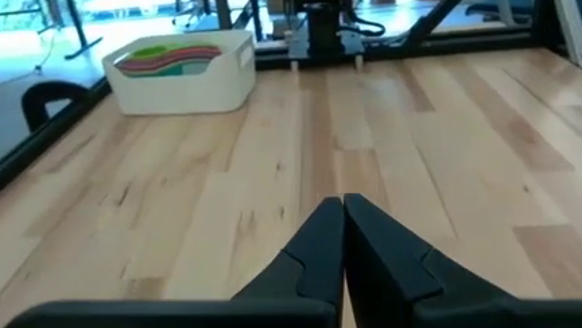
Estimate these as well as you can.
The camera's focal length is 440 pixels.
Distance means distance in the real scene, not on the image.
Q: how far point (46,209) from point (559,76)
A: 668 mm
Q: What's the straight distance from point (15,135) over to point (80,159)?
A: 2707 mm
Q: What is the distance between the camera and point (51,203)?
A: 452 mm
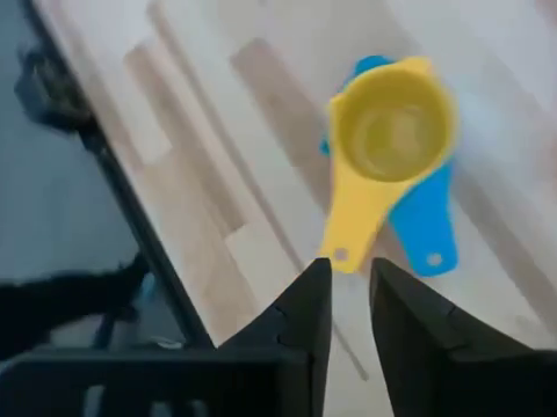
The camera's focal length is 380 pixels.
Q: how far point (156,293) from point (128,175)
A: 115 mm
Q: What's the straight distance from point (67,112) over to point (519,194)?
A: 384 mm
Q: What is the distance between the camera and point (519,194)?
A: 258 mm
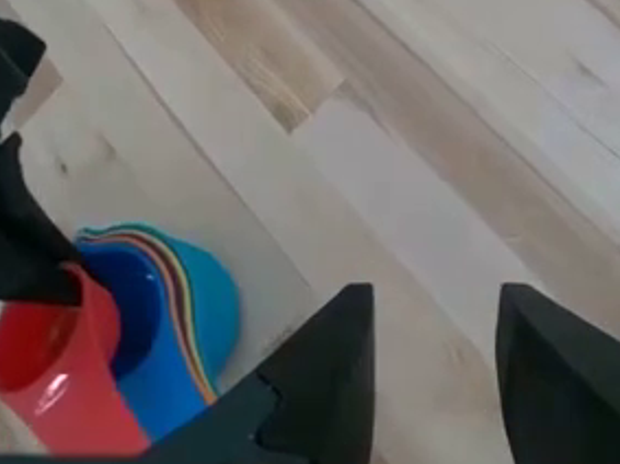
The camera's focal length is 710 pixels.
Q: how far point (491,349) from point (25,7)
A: 388 mm
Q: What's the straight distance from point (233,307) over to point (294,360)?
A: 308 mm
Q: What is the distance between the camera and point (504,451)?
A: 320 mm
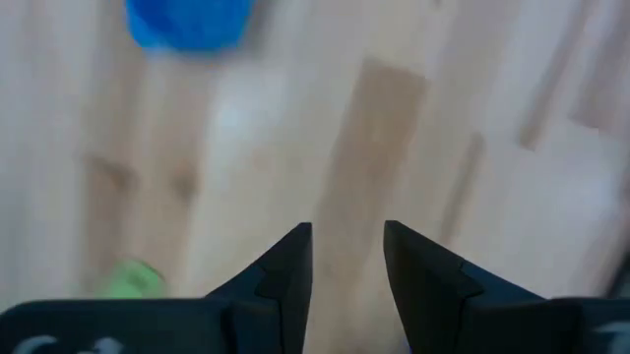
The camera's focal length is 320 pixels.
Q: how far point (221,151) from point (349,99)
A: 92 mm
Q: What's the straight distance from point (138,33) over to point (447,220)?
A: 227 mm
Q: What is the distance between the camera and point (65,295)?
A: 230 mm
